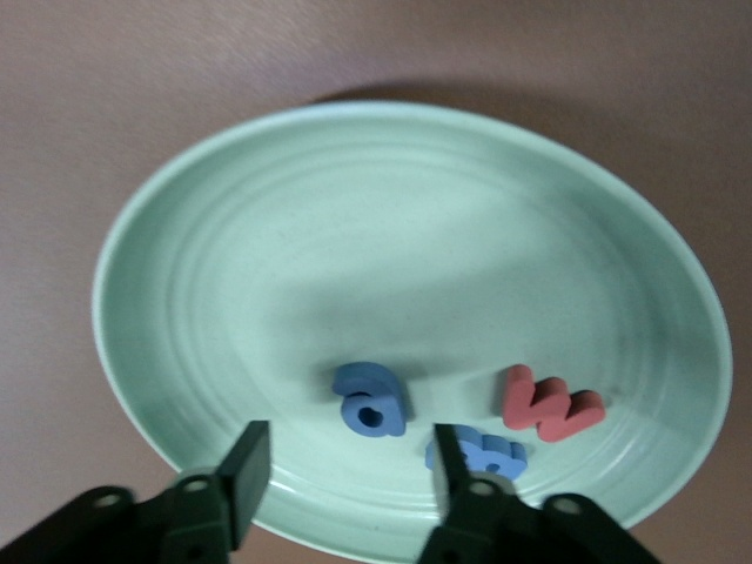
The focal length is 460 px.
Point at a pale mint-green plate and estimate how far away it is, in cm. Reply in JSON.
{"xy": [235, 270], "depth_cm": 15.8}
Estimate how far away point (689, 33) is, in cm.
10.5
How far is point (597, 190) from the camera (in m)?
0.11
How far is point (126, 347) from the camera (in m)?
0.16
